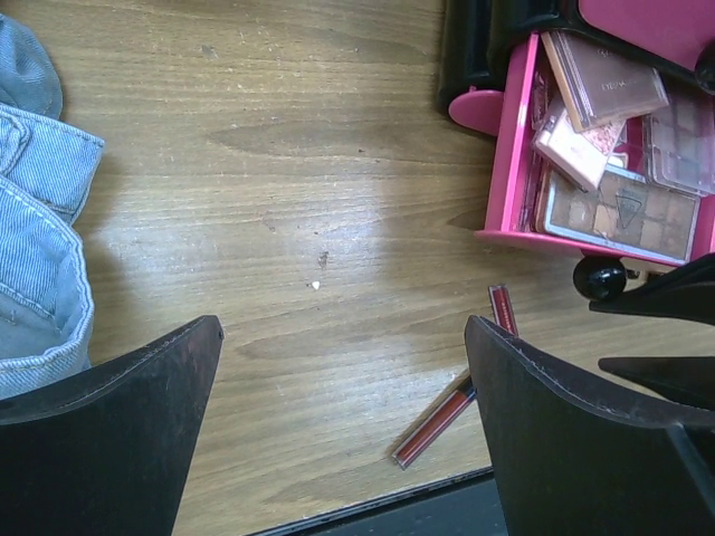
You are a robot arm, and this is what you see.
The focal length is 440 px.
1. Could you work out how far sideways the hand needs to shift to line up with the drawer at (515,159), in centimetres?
The left/right displacement of the drawer at (515,159) relative to the tool tip is 9.2 centimetres to the right.
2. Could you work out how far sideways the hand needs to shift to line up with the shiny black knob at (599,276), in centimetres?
The left/right displacement of the shiny black knob at (599,276) relative to the tool tip is 15.4 centimetres to the right.
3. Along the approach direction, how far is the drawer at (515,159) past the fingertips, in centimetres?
The approach-axis offset between the TCP and the drawer at (515,159) is 12.1 centimetres.
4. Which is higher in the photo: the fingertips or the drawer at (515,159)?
In the photo, the drawer at (515,159) appears higher than the fingertips.
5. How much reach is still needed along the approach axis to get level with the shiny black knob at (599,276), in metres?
Moving straight along its axis, the tool tip reaches the level of the shiny black knob at (599,276) after 0.089 metres.
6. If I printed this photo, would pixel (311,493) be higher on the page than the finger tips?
No.
